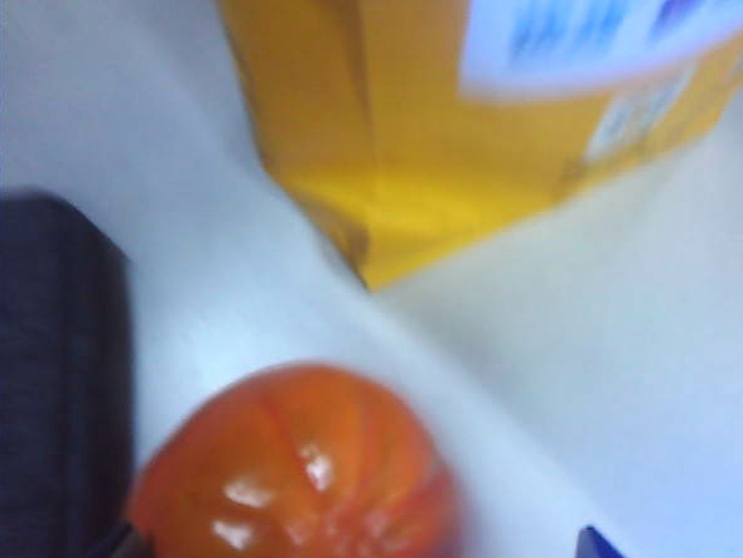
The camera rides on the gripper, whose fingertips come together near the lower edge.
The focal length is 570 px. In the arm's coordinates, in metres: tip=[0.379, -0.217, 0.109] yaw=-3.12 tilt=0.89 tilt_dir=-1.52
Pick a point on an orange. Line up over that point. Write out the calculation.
Orange: pixel (294, 492)
Where the gripper would land: (366, 534)
Gap right in the picture ≈ -0.014 m
Gap up in the picture ≈ 0.007 m
Picture right, in the arm's axes = (cos(yaw), sin(yaw)) = (cos(-3.12), sin(-3.12)) = (-1.000, -0.022)
Picture up, in the arm's axes = (-sin(yaw), cos(yaw)) = (0.022, -1.000)
Move = gap right × picture right + gap up × picture up = -0.014 × (-1.000, -0.022) + 0.007 × (0.022, -1.000) = (0.014, -0.007) m
New position = tip + move = (0.379, -0.217) + (0.014, -0.007) = (0.393, -0.224) m
Distance to move = √(0.014² + (-0.007)²) = 0.016 m
Lined up before the move (within 0.02 m)? 0.016 < 0.02, so yes
